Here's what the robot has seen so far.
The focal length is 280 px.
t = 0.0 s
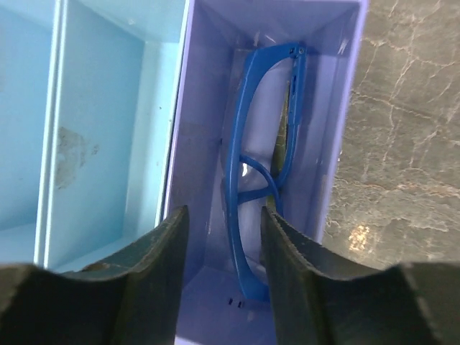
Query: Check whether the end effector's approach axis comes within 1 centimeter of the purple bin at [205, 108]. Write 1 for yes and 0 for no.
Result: 0
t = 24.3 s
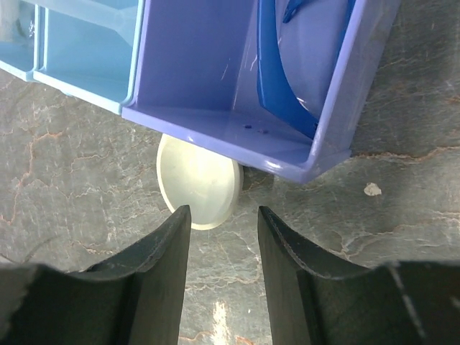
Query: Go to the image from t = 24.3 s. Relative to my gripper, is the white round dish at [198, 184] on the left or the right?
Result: left
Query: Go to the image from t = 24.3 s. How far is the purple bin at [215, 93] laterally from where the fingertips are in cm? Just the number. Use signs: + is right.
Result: -0.5
